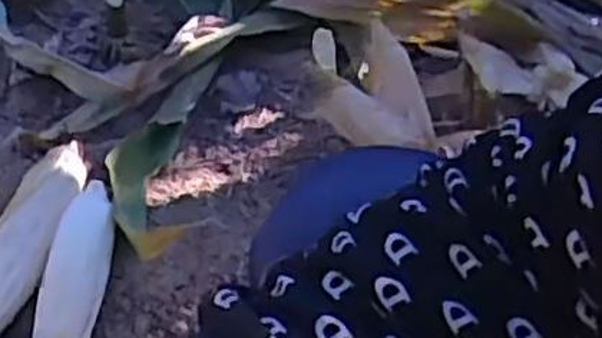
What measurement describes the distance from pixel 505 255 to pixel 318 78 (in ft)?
2.162

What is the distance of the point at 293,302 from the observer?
0.354 metres

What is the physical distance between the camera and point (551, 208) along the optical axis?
1.126 feet

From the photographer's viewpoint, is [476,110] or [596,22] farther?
[596,22]

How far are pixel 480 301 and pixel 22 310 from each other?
28.34 inches

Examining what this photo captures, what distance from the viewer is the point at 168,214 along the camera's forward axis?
1.032 m

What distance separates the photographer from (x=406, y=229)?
14.41 inches

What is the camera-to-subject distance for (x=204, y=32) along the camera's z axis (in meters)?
1.300

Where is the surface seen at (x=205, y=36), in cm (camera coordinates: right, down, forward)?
(-13.3, -18.5, 129.6)

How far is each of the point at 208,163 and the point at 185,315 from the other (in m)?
0.252

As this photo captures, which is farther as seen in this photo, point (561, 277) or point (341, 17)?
point (341, 17)

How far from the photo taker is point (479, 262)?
1.168ft

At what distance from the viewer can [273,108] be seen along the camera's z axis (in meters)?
1.222

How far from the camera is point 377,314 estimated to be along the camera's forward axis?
348 mm

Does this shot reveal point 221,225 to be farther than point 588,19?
No

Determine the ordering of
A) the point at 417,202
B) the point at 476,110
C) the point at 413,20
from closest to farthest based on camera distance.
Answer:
the point at 417,202 → the point at 476,110 → the point at 413,20

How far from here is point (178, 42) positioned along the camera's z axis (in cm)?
127.1

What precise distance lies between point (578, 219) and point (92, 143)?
914mm

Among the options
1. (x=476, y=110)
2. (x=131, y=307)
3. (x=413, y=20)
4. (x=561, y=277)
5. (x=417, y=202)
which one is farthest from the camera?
(x=413, y=20)

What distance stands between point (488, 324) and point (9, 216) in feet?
2.312

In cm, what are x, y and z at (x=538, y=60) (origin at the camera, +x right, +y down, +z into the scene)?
(30.3, -13.8, 121.1)

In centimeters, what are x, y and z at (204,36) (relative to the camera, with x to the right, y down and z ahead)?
(-13.5, -18.5, 129.5)

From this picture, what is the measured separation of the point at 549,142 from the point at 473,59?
31.28 inches
